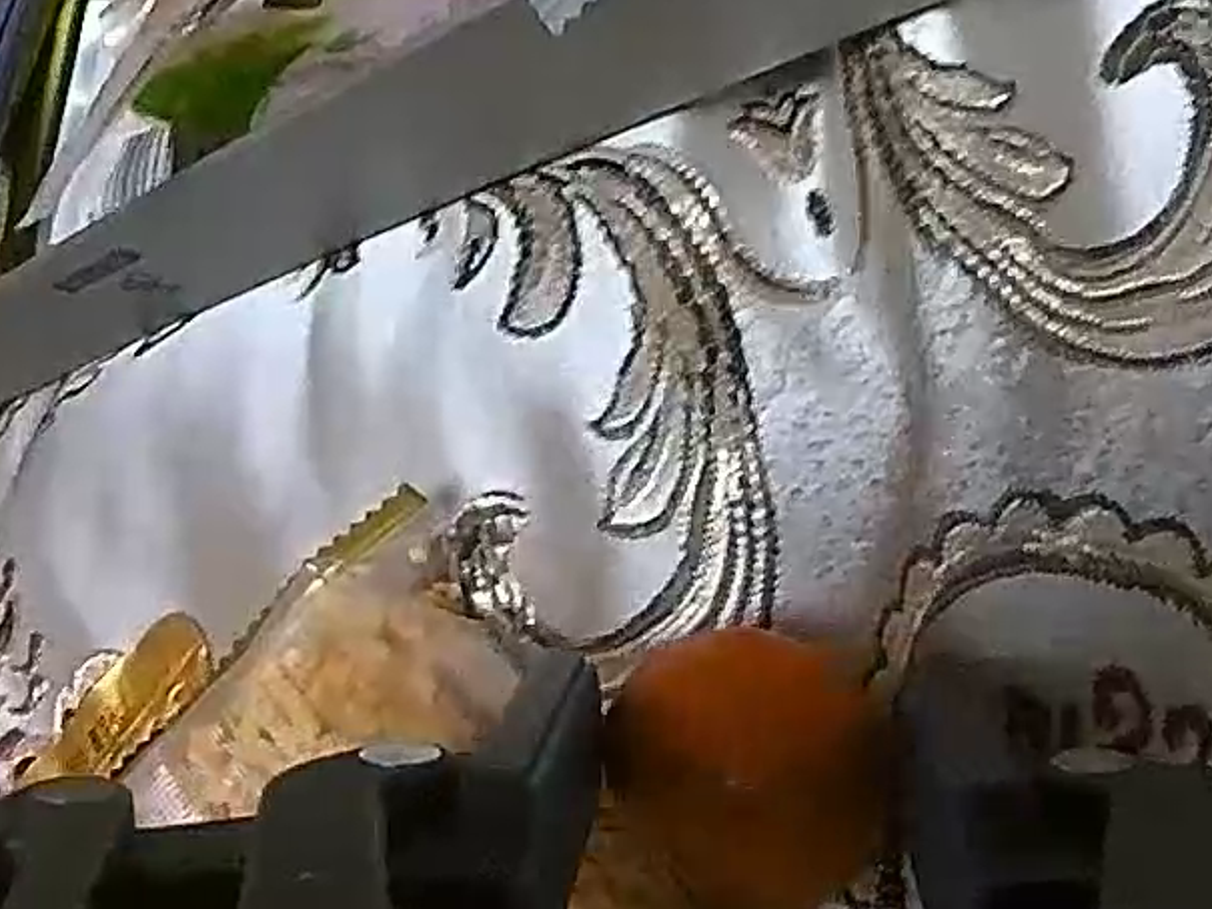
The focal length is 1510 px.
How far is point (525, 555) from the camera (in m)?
0.189
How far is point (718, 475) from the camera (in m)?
0.183
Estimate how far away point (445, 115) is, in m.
0.202
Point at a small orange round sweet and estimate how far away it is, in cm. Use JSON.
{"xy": [744, 737], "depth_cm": 15.1}
